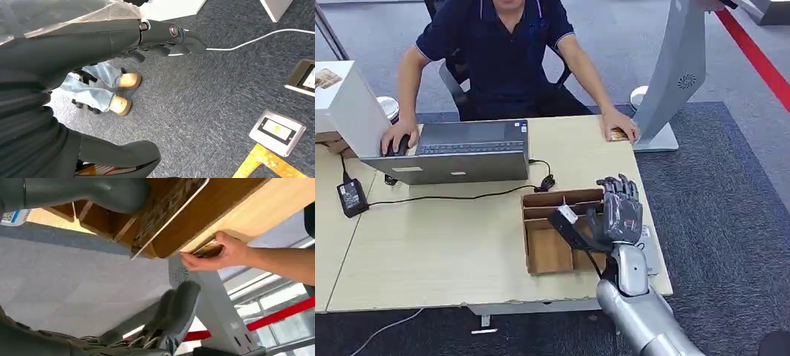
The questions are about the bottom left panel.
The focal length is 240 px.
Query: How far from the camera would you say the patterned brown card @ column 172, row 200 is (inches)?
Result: The depth is 4.3 inches.
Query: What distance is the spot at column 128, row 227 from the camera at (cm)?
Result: Estimated at 15.2 centimetres.
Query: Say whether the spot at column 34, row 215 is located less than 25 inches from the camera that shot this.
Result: Yep.
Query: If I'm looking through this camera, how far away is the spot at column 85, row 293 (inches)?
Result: I'd estimate 97.5 inches.
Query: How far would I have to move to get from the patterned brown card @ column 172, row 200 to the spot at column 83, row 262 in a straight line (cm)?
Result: 191.6 centimetres
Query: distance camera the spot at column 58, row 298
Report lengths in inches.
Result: About 95.4 inches.
